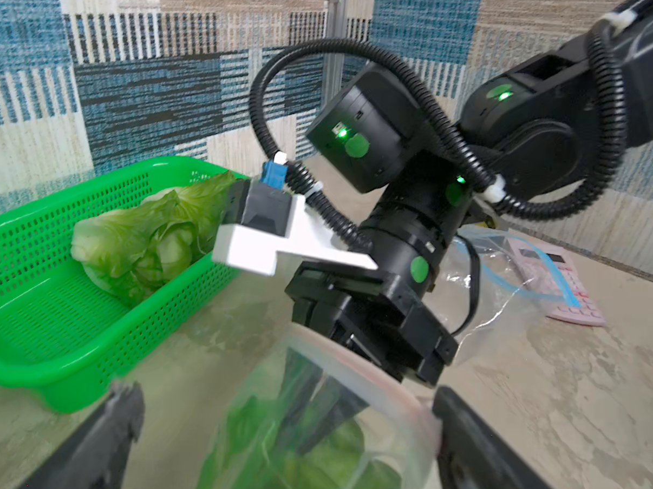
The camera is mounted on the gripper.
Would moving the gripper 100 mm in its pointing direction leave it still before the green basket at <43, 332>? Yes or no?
Yes
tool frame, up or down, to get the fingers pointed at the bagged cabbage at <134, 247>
Down
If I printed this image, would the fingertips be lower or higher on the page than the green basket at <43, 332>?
Lower
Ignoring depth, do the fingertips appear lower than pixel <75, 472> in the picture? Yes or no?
No
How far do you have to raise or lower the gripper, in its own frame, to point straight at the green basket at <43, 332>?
220 mm down
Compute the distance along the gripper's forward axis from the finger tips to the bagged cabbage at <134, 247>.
269 mm
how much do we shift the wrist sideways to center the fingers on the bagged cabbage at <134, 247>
165 mm left
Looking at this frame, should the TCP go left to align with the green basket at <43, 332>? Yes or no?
Yes
